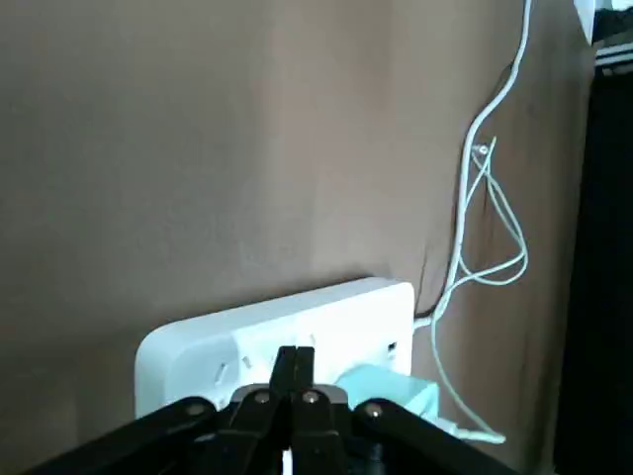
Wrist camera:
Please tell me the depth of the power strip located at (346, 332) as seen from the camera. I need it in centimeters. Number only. 21.2
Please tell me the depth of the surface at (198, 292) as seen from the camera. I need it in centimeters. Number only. 17.4
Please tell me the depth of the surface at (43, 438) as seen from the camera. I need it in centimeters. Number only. 13.2
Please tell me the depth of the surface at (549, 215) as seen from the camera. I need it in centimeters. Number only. 73.2
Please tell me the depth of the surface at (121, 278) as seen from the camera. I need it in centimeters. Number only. 14.8
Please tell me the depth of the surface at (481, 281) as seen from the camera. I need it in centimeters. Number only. 45.9
